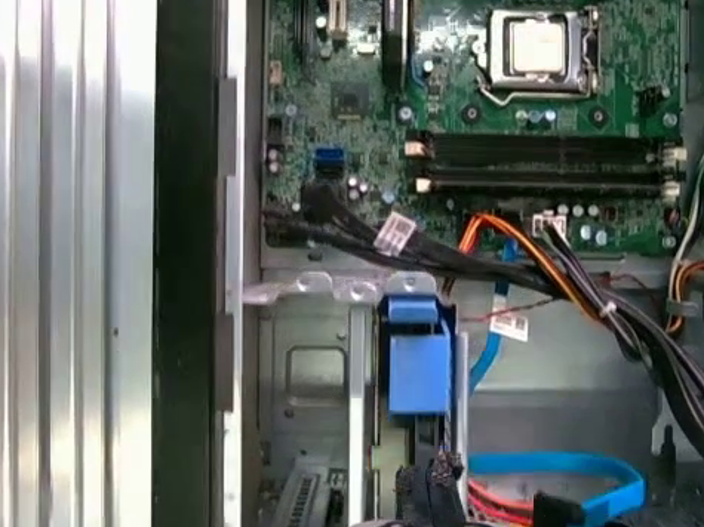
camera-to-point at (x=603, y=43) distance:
33.6 cm
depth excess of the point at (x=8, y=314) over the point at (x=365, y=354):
16.3 cm
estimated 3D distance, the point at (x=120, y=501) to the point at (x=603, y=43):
40.3 cm
